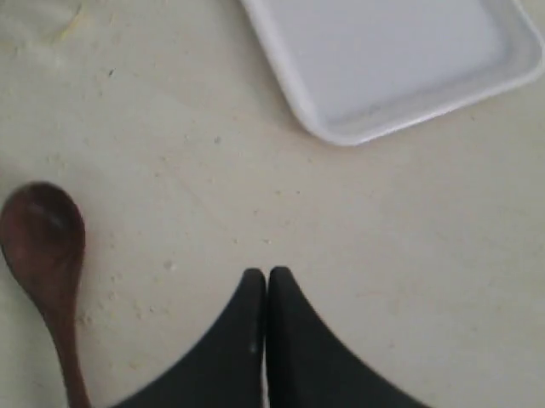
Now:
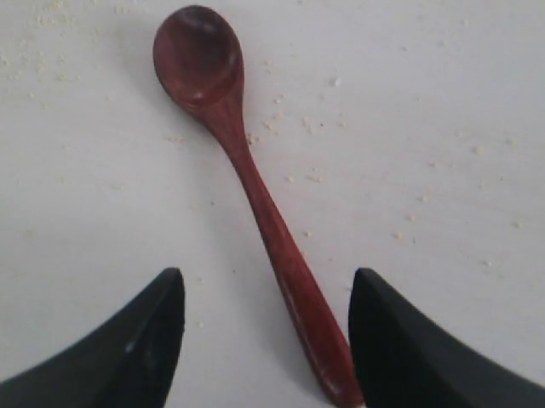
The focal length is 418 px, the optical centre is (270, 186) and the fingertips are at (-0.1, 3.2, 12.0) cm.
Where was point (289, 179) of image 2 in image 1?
[112, 363]
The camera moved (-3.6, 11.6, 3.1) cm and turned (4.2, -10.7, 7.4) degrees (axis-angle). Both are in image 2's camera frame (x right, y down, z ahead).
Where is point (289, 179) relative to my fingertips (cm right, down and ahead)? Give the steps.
Same point in image 1: (112, 363)
Lens distortion: small
Corrected for the turn = (112, 363) rotated by (-4.2, 10.7, -7.4) degrees = (217, 405)
Shift in y = 405 - 179 = 226 px
Pixels from centre = 405 - 186 = 219 px
Depth = (focal length × move down - pixels from centre × move ahead) / shift = (418 × 11.6 - 219 × 3.1) / 226 = (4848.8 - 678.9) / 226 = 4169.9 / 226 = 18.5 cm
Right of the camera = (x - centre x) × depth / focal length = (289 - 270) × 18.5 / 418 = 0.8 cm
Down from the camera = (y - centre y) × depth / focal length = (179 - 186) × 18.5 / 418 = -0.3 cm
Offset = (right, down, depth) - fingertips = (0.8, -0.3, 18.5) - (-0.1, 3.2, 12.0) = (0.9, -3.5, 6.5) cm
Between the fingers? no
